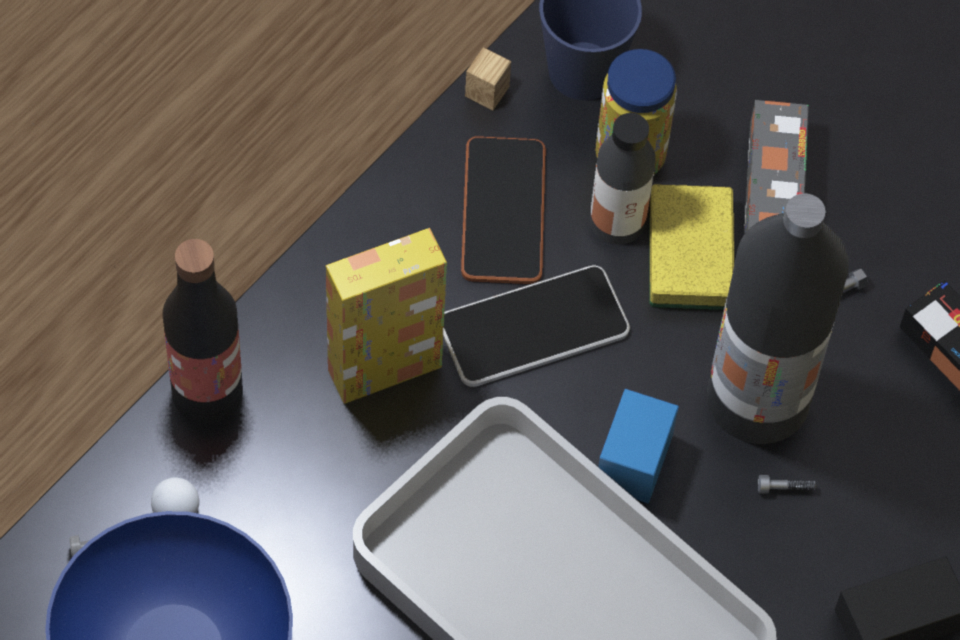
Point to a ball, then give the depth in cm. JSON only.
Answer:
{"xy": [175, 496], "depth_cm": 246.0}

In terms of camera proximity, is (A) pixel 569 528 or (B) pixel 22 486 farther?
(B) pixel 22 486

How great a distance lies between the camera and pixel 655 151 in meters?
2.626

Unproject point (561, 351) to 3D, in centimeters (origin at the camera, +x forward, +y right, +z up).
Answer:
(257.2, 6.9, -2.7)

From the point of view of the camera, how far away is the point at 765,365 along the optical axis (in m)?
2.424

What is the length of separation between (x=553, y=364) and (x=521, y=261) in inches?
3.93

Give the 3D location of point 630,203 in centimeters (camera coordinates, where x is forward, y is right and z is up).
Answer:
(257.3, 12.8, 9.9)

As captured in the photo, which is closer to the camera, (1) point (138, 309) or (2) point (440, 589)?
(2) point (440, 589)

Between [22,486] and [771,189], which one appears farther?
[22,486]

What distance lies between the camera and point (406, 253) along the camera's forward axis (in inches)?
95.01

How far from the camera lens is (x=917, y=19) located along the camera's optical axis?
9.051 feet

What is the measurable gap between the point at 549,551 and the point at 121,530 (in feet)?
1.151

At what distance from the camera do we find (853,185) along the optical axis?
267.1cm

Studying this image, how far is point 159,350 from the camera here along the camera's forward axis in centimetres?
348.0

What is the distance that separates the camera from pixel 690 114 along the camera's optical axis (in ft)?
8.861

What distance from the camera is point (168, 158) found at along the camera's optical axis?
11.826ft

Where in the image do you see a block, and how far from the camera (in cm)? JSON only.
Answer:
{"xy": [488, 78], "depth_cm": 266.0}

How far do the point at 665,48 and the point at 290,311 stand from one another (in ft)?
1.416

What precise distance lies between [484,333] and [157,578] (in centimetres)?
35.3
